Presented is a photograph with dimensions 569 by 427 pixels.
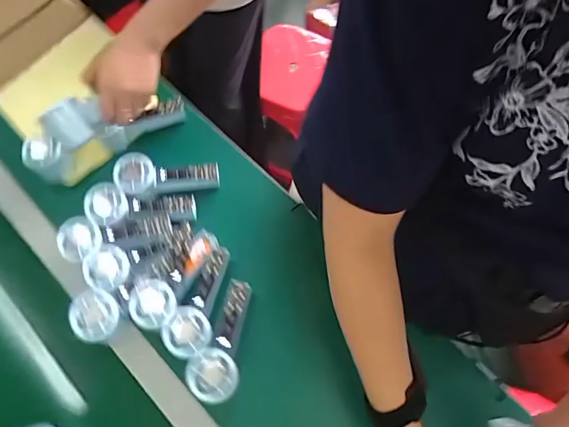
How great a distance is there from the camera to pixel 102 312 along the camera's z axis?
52.3 centimetres

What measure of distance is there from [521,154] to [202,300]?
0.424 meters

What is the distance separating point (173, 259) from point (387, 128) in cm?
37.6

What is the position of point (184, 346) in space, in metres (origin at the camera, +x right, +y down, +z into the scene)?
(-0.125, 0.165, 0.500)

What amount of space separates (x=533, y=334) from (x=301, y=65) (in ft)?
2.835

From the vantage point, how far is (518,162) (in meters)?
0.216

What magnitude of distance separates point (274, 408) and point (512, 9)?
49.2 centimetres

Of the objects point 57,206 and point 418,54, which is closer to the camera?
point 418,54

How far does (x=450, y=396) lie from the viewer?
0.491 metres

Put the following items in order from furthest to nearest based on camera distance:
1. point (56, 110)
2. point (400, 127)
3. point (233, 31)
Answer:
1. point (233, 31)
2. point (56, 110)
3. point (400, 127)

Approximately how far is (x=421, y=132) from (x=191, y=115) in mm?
474

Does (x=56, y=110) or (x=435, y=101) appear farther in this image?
(x=56, y=110)

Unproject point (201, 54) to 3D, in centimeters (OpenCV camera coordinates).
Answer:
(-18.6, -35.6, 90.1)

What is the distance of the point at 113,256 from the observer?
55.5 centimetres

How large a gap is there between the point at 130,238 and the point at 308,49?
0.778 metres

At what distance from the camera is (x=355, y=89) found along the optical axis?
0.932 ft

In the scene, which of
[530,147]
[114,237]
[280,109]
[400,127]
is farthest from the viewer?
[280,109]

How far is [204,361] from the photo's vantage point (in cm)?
49.7

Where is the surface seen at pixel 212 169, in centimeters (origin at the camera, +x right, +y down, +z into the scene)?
(-11.0, -6.7, 61.7)

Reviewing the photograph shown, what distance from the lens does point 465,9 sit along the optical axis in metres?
0.248

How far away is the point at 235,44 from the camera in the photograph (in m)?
0.915

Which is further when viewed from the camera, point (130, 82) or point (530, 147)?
point (130, 82)

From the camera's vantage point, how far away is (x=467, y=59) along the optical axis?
0.894ft
